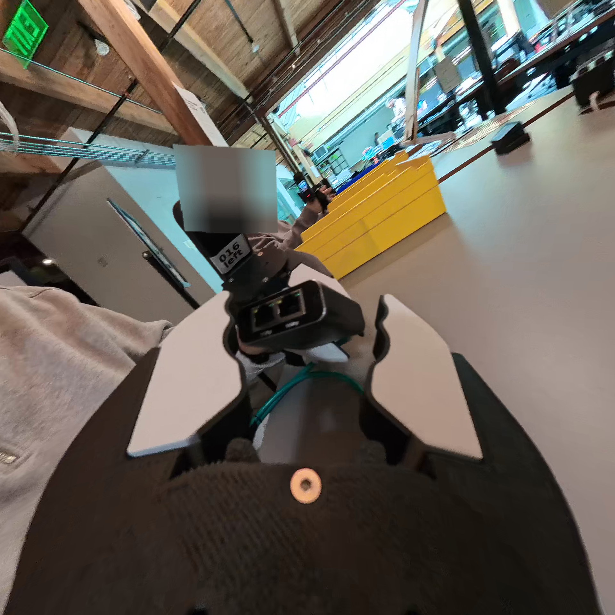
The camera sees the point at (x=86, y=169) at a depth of 143 in.
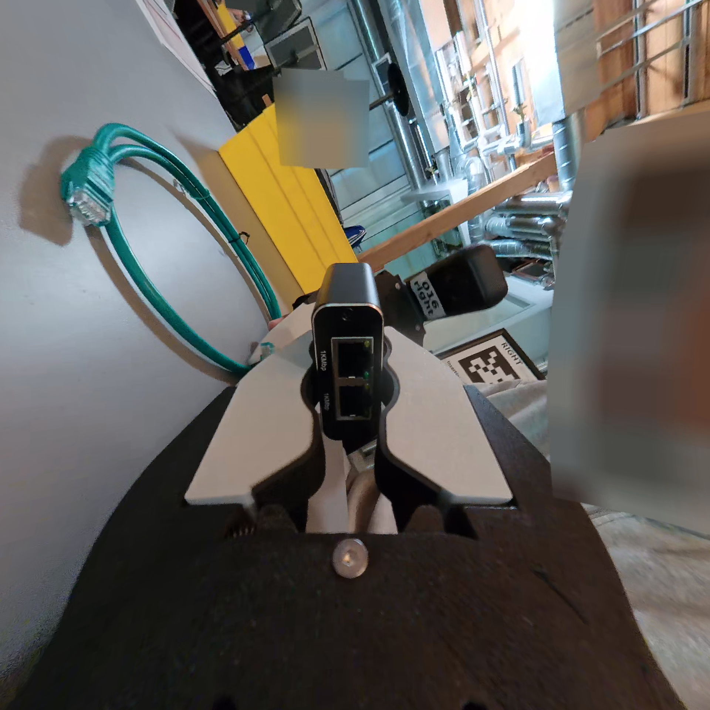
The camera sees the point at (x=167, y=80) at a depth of 13 in.
